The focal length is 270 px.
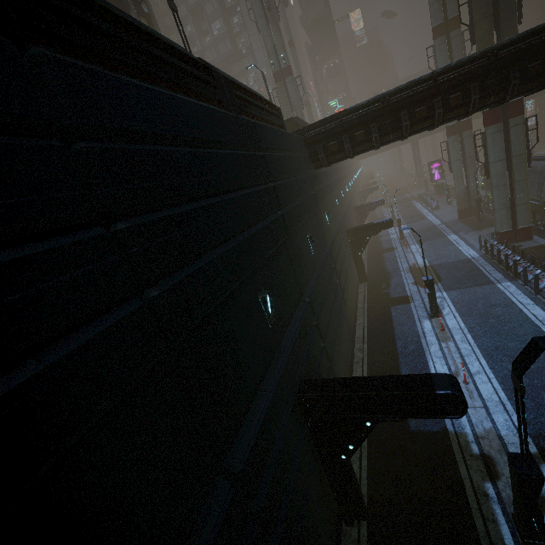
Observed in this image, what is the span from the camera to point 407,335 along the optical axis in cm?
1540

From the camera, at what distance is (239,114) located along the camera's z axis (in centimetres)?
833

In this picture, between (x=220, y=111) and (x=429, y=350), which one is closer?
(x=220, y=111)

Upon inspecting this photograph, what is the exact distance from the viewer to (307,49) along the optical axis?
6372 cm

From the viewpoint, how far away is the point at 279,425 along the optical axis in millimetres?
5809

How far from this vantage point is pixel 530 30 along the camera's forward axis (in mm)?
9672

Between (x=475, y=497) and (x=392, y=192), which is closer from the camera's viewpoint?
(x=475, y=497)

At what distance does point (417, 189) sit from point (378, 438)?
6303cm

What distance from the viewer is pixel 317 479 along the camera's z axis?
7039 millimetres

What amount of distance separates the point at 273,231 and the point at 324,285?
516 cm

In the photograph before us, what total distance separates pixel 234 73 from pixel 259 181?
56.1m

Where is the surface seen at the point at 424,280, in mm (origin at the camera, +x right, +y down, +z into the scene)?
(8611, 458, 15438)

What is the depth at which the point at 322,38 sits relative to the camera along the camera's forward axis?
62.4 meters

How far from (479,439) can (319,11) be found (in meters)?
70.8

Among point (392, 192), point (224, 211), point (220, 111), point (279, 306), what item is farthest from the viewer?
point (392, 192)

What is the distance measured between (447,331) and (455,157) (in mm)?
23540

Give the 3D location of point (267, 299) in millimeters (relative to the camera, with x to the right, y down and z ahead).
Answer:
(-115, 656, 6664)

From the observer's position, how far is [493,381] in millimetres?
10961

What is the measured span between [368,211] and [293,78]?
689 inches

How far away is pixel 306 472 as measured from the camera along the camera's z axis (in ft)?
21.4

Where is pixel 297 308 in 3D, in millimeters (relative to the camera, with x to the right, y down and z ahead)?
(846, 1218, 9172)

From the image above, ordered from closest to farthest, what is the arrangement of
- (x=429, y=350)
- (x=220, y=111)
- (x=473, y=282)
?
(x=220, y=111) → (x=429, y=350) → (x=473, y=282)

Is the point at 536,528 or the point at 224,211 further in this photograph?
the point at 536,528
